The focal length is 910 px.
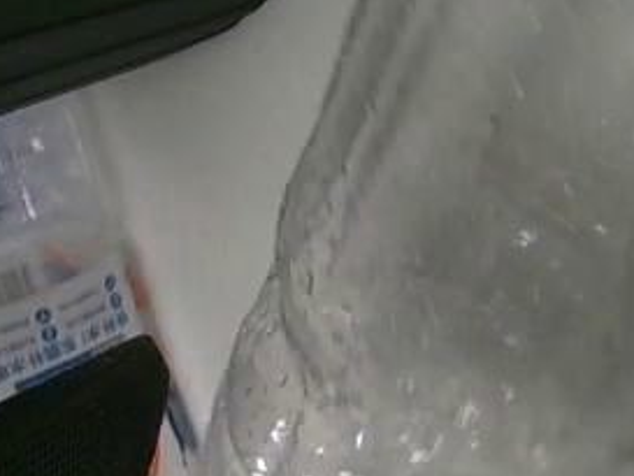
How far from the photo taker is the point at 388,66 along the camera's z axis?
0.167 meters

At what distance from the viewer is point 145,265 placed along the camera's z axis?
27.5 cm

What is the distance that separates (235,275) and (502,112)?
10.8 centimetres

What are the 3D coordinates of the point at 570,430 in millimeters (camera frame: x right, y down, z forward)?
(45, 35, 159)

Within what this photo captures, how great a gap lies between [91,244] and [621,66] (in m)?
0.181

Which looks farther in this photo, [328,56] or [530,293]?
[328,56]

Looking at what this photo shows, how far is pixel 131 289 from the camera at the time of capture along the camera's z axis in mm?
280

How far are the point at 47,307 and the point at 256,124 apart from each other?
0.090 meters

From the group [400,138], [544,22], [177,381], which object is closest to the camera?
[544,22]

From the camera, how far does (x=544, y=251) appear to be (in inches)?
6.03

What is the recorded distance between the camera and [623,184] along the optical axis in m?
0.141

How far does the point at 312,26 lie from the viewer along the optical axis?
7.28 inches

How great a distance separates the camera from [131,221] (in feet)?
0.892

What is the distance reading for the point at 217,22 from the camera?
186mm

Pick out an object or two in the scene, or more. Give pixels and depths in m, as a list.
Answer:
- bottle (519, 263): 0.156 m

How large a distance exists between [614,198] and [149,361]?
0.261 feet

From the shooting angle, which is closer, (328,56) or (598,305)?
(598,305)

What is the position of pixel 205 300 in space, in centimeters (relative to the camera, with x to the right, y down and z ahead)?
(-2.9, 1.7, 25.6)
